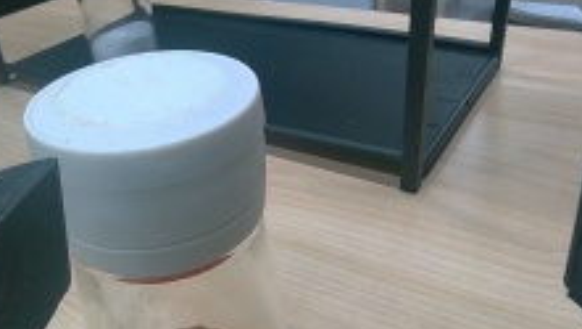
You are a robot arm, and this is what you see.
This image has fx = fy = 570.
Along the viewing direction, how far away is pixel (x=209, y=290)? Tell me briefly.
Depth: 0.144 metres.

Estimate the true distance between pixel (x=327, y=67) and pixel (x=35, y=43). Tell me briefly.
~0.415 metres

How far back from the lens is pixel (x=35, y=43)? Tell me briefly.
Depth: 0.718 metres.

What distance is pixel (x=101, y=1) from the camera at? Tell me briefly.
Roughly 0.490 metres.

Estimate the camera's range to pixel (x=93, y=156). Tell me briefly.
Maybe 0.115 metres.

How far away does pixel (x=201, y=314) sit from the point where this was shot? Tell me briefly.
It's 0.148 metres away.

